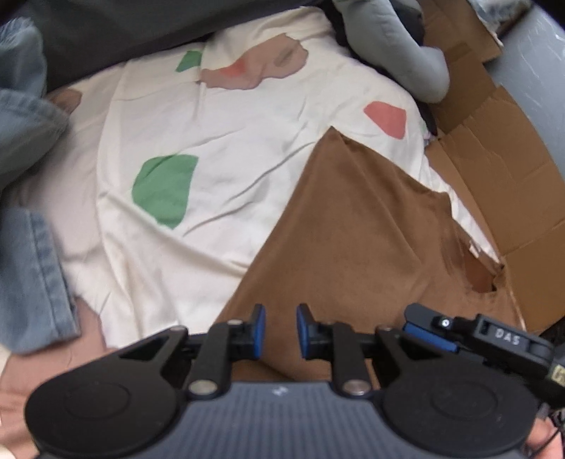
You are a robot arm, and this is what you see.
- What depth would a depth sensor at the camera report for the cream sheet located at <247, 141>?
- About 23.5 centimeters
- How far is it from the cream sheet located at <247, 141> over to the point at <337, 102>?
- About 13.3 centimeters
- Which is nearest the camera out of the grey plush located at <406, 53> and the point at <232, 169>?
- The point at <232, 169>
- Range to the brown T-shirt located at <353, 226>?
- About 24.0 centimeters
